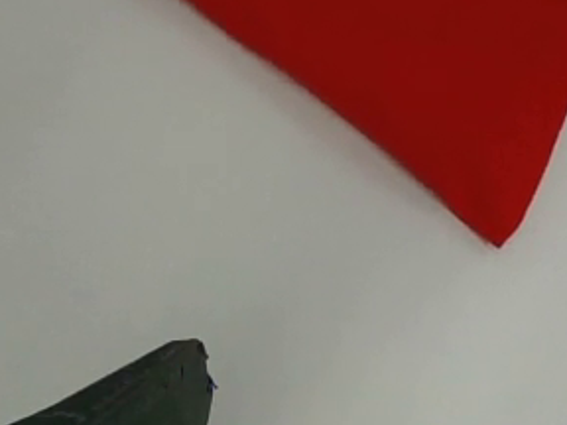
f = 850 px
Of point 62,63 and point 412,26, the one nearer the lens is point 62,63.
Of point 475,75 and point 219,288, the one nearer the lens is point 219,288.
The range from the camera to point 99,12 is 46.1 cm.
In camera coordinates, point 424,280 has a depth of 48.1 cm.
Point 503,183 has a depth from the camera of 49.9 cm.
